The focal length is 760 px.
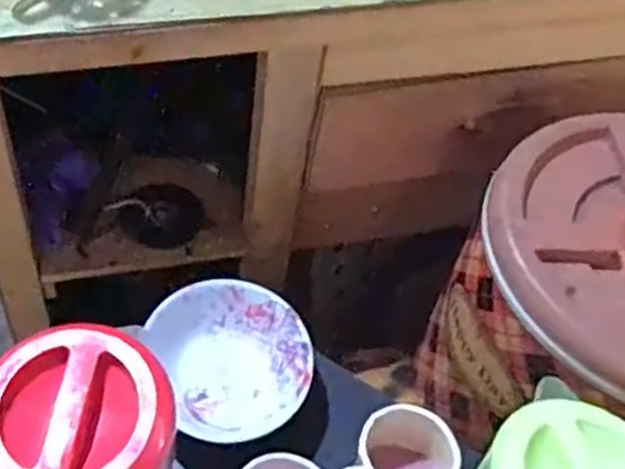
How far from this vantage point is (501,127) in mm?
797

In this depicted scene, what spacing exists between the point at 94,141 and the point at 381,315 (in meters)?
0.479

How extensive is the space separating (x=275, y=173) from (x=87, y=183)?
0.212 metres

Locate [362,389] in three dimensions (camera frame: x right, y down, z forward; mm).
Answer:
(43, 147, 767)

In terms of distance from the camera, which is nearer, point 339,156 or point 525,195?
point 525,195

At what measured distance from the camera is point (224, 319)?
2.461 ft

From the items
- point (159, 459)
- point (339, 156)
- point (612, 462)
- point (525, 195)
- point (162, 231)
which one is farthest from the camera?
point (162, 231)

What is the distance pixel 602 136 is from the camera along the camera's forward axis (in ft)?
2.327

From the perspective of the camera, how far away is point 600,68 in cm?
77.4

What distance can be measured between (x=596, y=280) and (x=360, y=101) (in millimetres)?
257

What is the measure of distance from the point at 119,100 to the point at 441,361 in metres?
0.423

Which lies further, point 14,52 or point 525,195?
point 525,195

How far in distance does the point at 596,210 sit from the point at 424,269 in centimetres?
40.1

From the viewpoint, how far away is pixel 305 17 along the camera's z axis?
641 millimetres

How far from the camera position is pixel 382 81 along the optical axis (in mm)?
716

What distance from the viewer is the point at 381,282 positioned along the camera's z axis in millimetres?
1064

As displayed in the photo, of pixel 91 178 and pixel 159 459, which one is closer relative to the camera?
pixel 159 459

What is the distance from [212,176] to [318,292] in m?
0.255

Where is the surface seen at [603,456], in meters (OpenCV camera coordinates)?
(0.178, 0.136, 0.529)

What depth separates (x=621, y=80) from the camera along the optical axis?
0.809 m

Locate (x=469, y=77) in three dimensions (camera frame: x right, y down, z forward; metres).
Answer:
(0.143, -0.149, 0.729)

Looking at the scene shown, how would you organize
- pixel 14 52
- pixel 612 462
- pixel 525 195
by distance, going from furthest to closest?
pixel 525 195 > pixel 14 52 > pixel 612 462

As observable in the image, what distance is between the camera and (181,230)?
0.891 metres
